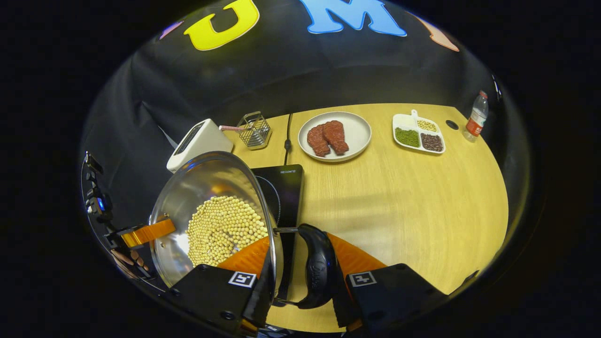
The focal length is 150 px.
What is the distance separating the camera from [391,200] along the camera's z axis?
0.881 feet

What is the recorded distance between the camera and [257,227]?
179mm

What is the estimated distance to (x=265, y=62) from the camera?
14.92 inches

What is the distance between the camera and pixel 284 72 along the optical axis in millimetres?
418

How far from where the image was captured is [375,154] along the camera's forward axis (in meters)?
0.35

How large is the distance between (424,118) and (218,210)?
0.61 metres

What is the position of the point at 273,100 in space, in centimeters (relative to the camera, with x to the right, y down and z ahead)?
(-11.1, -32.3, 52.7)

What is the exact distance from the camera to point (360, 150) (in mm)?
339

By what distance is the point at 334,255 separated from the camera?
0.309ft

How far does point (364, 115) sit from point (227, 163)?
45.9cm

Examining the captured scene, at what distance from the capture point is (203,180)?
217mm

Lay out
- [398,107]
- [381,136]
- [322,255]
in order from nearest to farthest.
[322,255], [381,136], [398,107]

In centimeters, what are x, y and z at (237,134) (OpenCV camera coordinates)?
(-27.7, -18.6, 59.2)

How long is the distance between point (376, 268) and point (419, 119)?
505 mm

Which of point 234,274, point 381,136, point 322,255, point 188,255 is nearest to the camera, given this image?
point 234,274

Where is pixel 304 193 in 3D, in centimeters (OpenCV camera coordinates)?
(0.6, 5.5, 34.3)

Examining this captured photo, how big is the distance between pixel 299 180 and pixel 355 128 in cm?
25.3

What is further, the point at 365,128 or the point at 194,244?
the point at 365,128

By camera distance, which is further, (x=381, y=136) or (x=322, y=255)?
(x=381, y=136)

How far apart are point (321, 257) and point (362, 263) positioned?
1.18 inches

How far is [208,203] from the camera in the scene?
0.23 m

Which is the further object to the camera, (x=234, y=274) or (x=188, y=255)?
(x=188, y=255)

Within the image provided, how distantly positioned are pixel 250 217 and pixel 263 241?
7.5 cm
